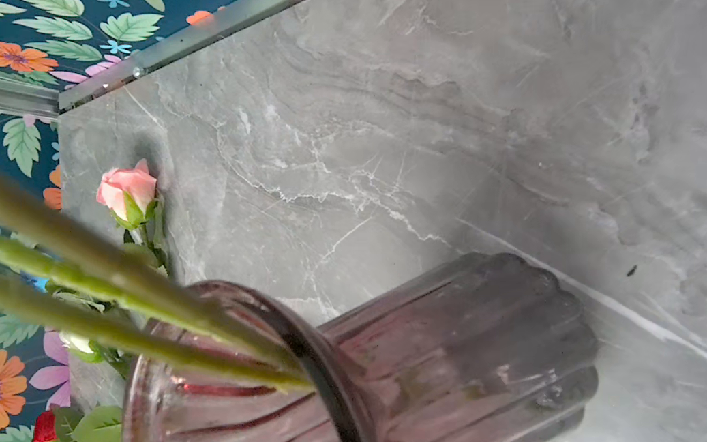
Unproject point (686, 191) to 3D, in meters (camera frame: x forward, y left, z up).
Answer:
(0.247, -0.162, 0.013)

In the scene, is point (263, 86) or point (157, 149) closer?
point (263, 86)

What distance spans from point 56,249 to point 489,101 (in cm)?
26.9

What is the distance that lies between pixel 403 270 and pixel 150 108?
33.7 cm

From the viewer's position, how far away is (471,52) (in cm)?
30.3

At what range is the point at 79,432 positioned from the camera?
485mm

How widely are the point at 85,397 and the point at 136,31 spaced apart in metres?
0.43

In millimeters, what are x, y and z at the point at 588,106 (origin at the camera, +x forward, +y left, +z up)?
(269, -126, 58)

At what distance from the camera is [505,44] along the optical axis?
293 millimetres

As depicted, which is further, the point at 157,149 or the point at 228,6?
the point at 157,149

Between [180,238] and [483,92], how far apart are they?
0.31 m

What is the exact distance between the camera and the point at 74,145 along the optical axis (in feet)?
1.89

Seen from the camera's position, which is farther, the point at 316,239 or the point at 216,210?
the point at 216,210

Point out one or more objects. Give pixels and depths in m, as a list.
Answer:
- vase [335, 406]: 0.099 m

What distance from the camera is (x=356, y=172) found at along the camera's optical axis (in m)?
0.34

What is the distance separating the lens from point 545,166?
28.0cm

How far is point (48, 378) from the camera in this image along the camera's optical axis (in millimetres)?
641

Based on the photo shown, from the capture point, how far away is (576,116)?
0.27 metres
